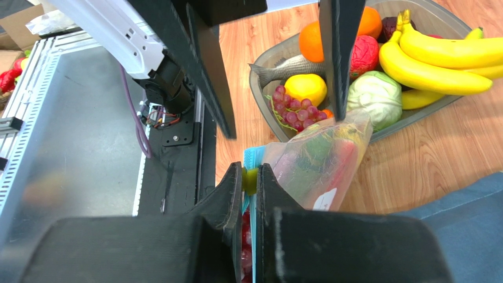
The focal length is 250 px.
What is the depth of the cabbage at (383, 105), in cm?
39.2
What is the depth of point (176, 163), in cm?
52.0
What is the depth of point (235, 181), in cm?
11.6
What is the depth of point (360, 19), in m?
0.114
